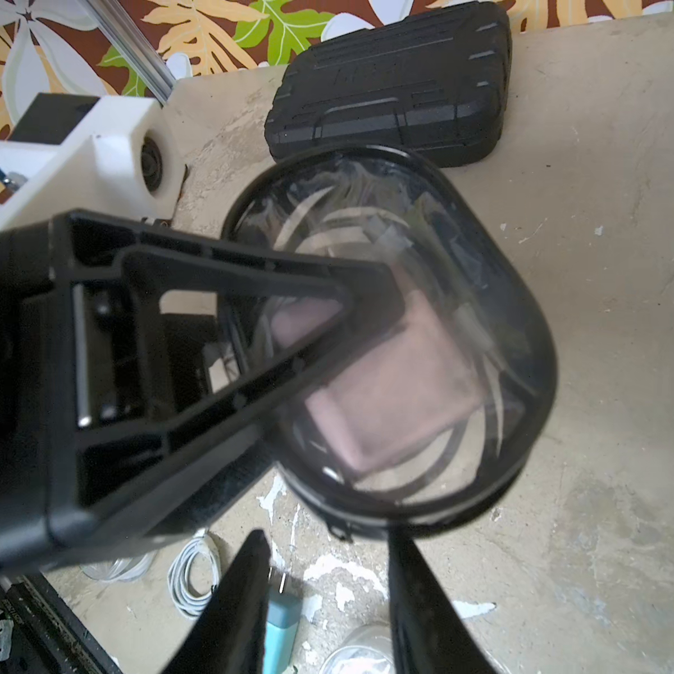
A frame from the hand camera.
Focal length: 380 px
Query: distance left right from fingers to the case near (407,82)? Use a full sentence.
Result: To line the gripper up with the case near (407,82), it needs to move 0.074 meters right.
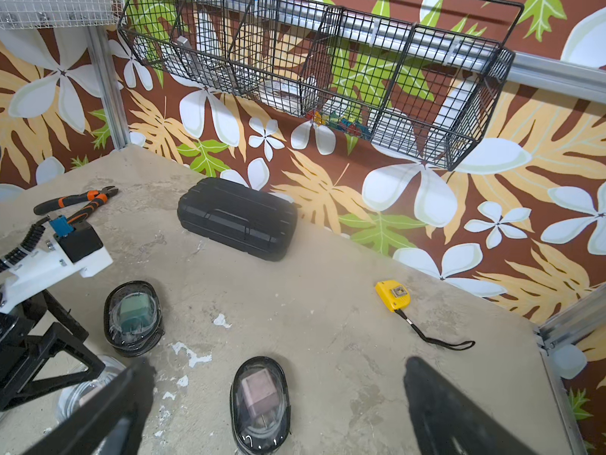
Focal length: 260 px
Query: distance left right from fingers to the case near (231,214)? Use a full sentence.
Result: To line the gripper up with the case near (231,214), it needs to move 0.097 meters left.
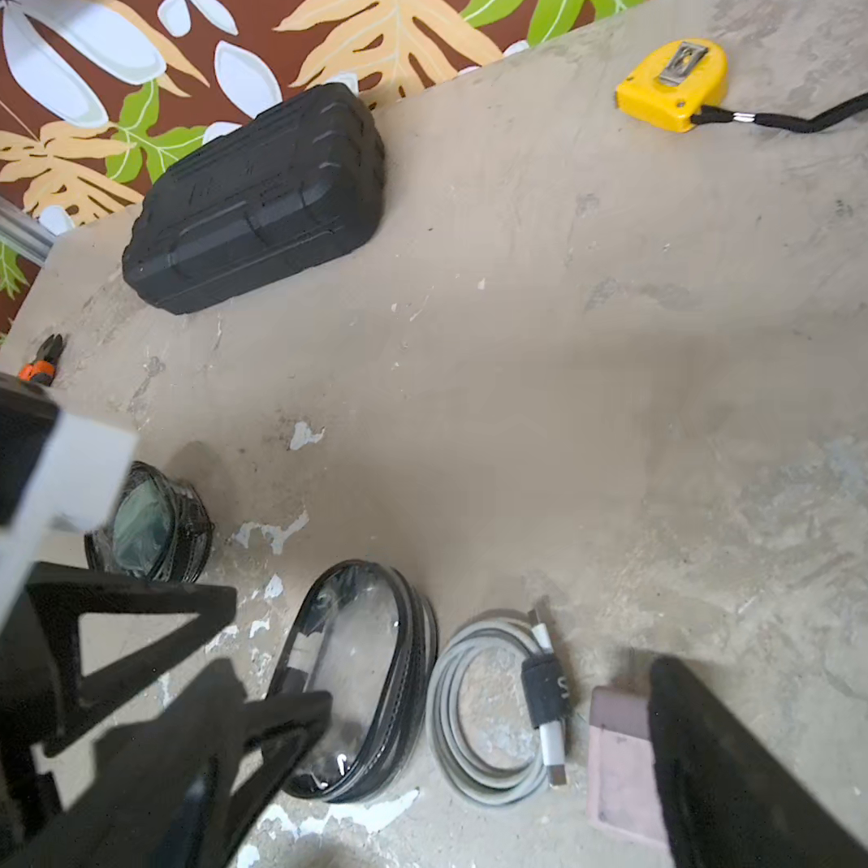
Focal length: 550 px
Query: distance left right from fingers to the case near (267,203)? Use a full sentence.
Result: To line the gripper up with the case near (267,203), it needs to move 0.138 meters left.
